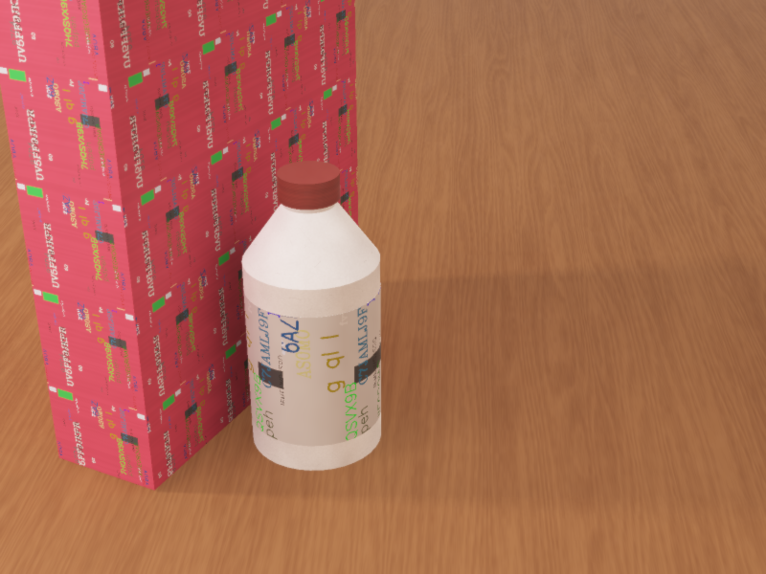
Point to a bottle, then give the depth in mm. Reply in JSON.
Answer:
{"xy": [313, 326], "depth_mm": 565}

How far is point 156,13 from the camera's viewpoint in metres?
0.511

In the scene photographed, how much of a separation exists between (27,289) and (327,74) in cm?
26.6

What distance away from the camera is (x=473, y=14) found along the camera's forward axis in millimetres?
1393

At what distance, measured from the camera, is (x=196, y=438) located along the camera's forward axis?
61.4 centimetres

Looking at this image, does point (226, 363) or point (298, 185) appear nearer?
point (298, 185)

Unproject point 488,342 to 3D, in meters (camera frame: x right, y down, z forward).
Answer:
(0.064, 0.034, 0.717)

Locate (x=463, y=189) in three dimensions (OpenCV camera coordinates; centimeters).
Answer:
(6.3, -7.6, 92.7)

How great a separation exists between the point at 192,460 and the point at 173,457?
0.016 m

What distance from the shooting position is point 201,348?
0.600m

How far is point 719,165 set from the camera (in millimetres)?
971

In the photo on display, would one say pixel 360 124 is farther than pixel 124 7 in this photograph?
Yes

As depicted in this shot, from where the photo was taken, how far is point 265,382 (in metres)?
0.590

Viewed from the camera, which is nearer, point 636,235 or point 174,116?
point 174,116

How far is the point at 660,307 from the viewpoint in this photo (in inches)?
29.75

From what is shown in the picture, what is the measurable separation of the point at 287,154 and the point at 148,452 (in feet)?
0.570

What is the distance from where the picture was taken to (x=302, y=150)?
649 mm

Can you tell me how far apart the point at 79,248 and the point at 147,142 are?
60 mm
